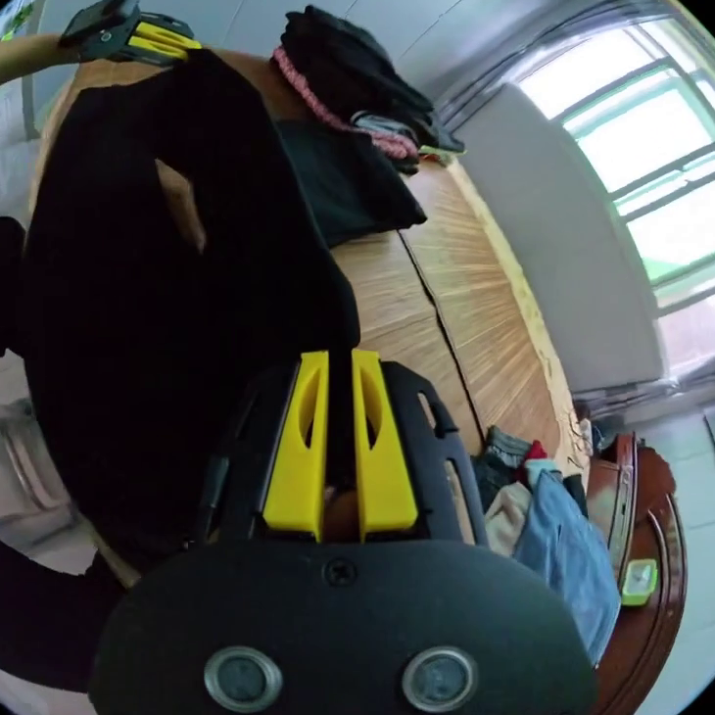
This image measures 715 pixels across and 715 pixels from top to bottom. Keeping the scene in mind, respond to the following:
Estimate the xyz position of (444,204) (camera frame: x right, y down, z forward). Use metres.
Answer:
(0.300, -0.528, 0.837)

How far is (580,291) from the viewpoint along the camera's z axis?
1343 millimetres

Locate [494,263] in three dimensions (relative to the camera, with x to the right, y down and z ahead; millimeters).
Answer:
(521, -358, 940)

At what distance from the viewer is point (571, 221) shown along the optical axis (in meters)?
1.253

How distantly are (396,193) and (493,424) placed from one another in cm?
57.5

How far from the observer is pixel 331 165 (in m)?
0.441

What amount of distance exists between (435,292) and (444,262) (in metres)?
0.134

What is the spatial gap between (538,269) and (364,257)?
1528 mm

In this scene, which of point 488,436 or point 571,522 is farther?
point 488,436

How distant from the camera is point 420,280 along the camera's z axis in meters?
0.613

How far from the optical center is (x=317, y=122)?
0.444 metres

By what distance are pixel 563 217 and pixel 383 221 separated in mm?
1568

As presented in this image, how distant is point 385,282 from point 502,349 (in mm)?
478

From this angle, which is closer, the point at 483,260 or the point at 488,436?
the point at 488,436

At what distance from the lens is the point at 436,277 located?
65.5 cm

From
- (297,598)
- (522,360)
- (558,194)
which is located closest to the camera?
(297,598)

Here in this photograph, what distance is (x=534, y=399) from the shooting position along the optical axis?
0.848m

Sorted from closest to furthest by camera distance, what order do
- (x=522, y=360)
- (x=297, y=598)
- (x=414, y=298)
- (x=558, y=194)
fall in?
(x=297, y=598) < (x=414, y=298) < (x=522, y=360) < (x=558, y=194)

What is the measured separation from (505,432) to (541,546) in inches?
15.88

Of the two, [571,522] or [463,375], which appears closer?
[571,522]

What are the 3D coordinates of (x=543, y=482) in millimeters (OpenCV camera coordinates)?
(353, 230, 414)

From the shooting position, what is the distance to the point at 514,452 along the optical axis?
615mm

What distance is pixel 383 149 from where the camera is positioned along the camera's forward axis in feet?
2.046
